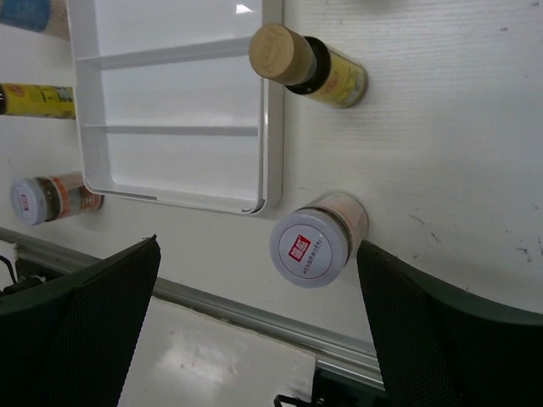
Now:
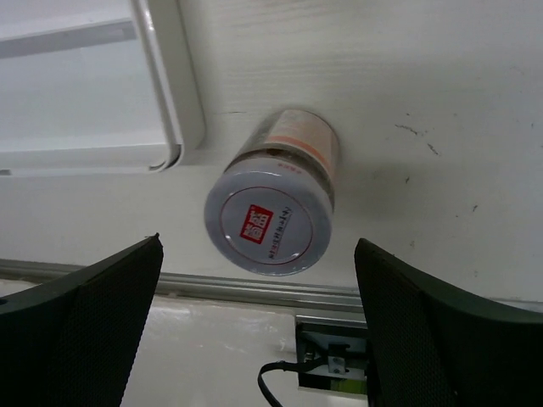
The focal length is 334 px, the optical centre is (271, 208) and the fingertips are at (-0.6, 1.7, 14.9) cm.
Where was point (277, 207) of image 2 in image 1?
[313, 239]
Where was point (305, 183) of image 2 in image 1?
[333, 229]
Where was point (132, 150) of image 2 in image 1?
[233, 200]
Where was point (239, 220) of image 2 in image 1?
[290, 243]
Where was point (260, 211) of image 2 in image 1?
[303, 240]
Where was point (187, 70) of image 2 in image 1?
[280, 157]
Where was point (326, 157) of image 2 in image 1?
[352, 221]
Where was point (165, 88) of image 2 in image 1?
[264, 162]
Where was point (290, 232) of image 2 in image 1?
[318, 257]
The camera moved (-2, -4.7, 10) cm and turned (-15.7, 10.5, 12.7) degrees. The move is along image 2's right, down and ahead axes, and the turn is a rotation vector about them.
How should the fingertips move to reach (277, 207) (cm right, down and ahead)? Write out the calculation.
Match in image 1: (313, 239)
Lens distortion: small
Without the rotation = (313, 239) rotated by (15.7, -10.5, -12.7) degrees = (247, 144)
Shift in y = 144 - 207 = -63 px
Pixels from centre = 144 - 208 = -64 px
Depth = (focal length × move down - pixels from centre × move ahead) / shift = (334 × (-4.7) - (-64) × 10) / (-63) = (-1569.8 - (-640)) / (-63) = -929.8 / (-63) = 14.8 cm
Right of the camera = (x - centre x) × depth / focal length = (277 - 271) × 14.8 / 334 = 0.3 cm
Down from the camera = (y - centre y) × depth / focal length = (207 - 208) × 14.8 / 334 = 0.0 cm
From the fingertips = (right, down, depth) - fingertips = (0.3, 0.0, 14.8) - (-0.6, 1.7, 14.9) = (0.9, -1.7, -0.1) cm
Between the fingers? maybe
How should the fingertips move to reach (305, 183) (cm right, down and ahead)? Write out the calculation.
Match in image 1: (333, 229)
Lens distortion: small
Without the rotation = (333, 229) rotated by (15.7, -10.5, -12.7) degrees = (265, 130)
Shift in y = 130 - 183 = -53 px
Pixels from centre = 130 - 208 = -78 px
Depth = (focal length × move down - pixels from centre × move ahead) / shift = (334 × (-4.7) - (-78) × 10) / (-53) = (-1569.8 - (-780)) / (-53) = -789.8 / (-53) = 14.9 cm
Right of the camera = (x - centre x) × depth / focal length = (305 - 271) × 14.9 / 334 = 1.5 cm
Down from the camera = (y - centre y) × depth / focal length = (183 - 208) × 14.9 / 334 = -1.1 cm
From the fingertips = (right, down, depth) - fingertips = (1.5, -1.1, 14.9) - (-0.6, 1.7, 14.9) = (2.1, -2.8, 0.0) cm
Between the fingers? no
